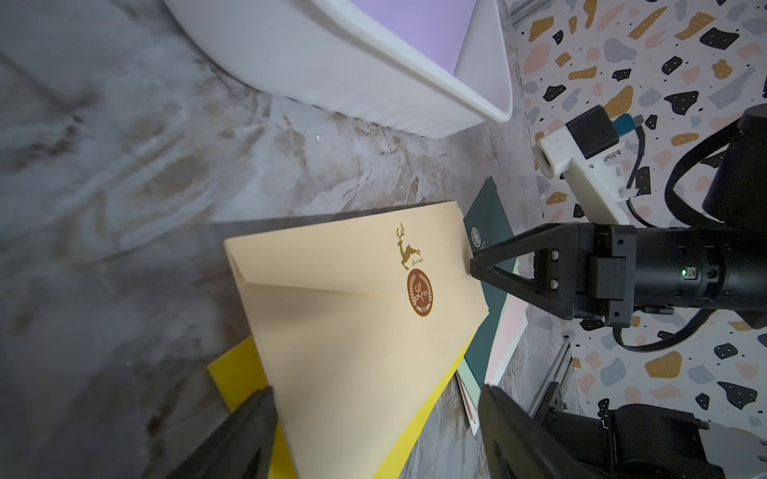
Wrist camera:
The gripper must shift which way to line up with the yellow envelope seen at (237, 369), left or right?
left
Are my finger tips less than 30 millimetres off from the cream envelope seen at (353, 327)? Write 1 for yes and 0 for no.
0
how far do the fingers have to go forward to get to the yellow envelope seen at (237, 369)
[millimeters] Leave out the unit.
9
